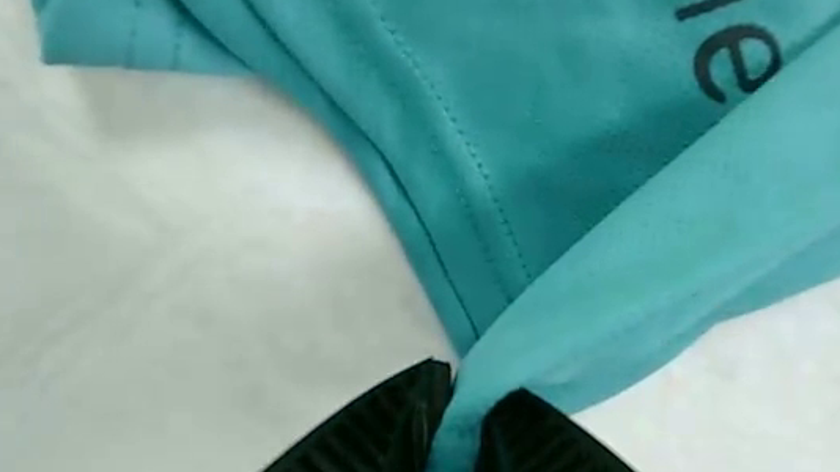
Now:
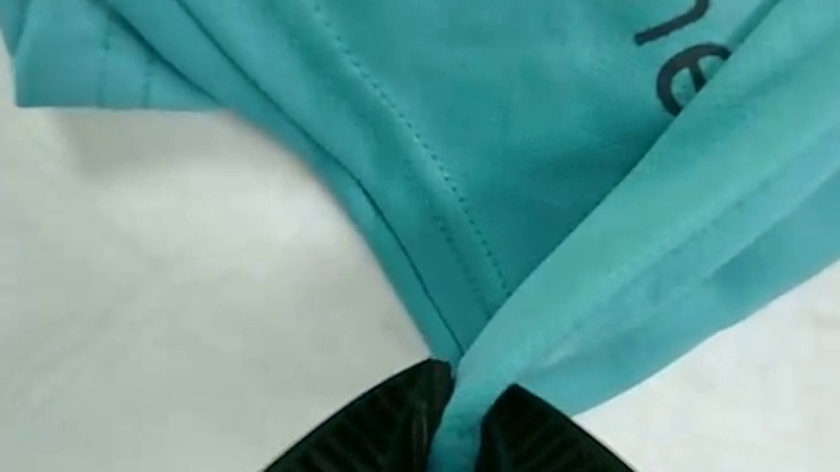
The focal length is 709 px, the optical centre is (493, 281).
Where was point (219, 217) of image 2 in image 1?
[240, 190]
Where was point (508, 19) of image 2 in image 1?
out of view
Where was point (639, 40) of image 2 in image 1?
[680, 15]
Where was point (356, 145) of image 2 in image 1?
[388, 118]
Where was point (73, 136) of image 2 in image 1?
[92, 101]
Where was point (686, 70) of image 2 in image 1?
[726, 50]
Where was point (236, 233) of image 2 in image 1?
[257, 207]
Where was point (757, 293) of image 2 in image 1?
[787, 281]
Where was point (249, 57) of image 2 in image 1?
[284, 23]
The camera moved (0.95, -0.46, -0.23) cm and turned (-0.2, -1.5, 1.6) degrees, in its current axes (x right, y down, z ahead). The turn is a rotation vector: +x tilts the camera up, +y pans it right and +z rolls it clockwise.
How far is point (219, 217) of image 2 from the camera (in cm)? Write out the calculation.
In image 1: (240, 190)
Lens distortion: small
Without the rotation = (240, 190) rotated by (0.2, 1.5, -1.6) degrees = (258, 195)
Parallax in x = 258 - 219 = 39 px
Pixels from centre = 258 - 493 = -235 px
Depth = (focal length * move right - pixels from centre * move ahead) / parallax = (709 * 0.95 - (-235) * (-0.23)) / 39 = (673.55 - 54.05) / 39 = 619.5 / 39 = 15.9 cm
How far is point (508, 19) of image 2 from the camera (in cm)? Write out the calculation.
In image 1: out of view, so can't triangulate
Estimated depth ~ 13.0 cm
